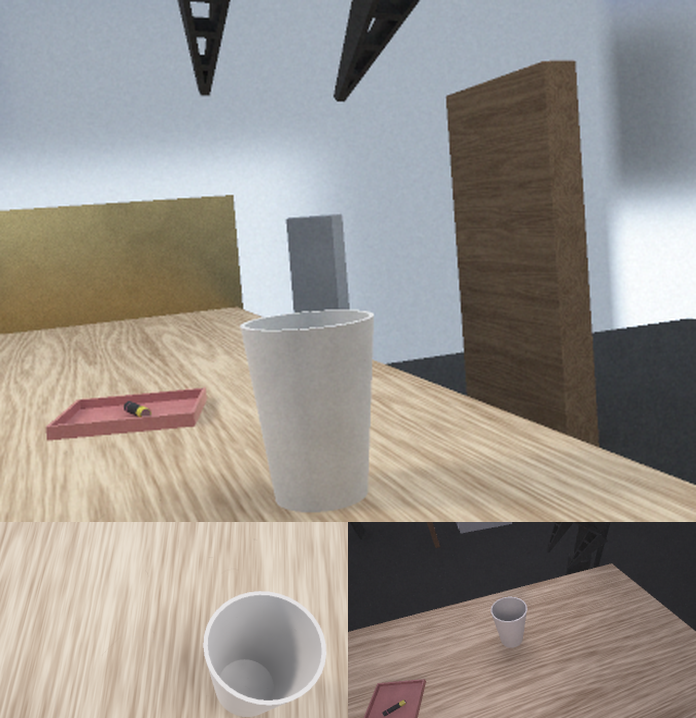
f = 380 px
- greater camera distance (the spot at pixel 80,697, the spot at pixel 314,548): spot at pixel 314,548
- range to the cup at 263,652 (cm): 35.2
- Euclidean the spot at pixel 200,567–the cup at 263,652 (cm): 12.7
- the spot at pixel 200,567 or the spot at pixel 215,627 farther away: spot at pixel 200,567
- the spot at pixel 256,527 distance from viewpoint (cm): 44.4
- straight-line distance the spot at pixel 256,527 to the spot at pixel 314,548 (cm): 7.0
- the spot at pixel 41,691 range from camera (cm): 37.7
